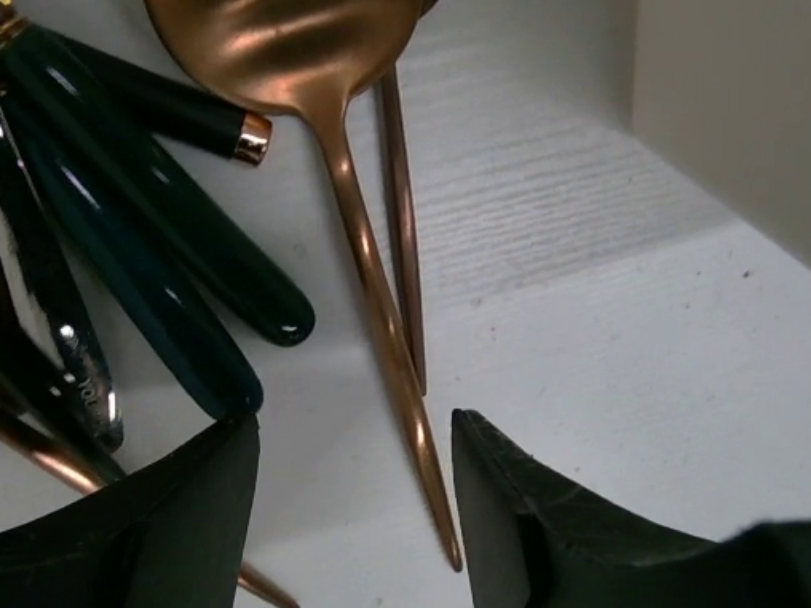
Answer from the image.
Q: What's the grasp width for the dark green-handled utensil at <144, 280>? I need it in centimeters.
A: 1.3 cm
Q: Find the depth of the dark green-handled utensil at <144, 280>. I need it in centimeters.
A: 13.0 cm
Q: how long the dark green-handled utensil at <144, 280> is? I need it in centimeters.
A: 7.9 cm
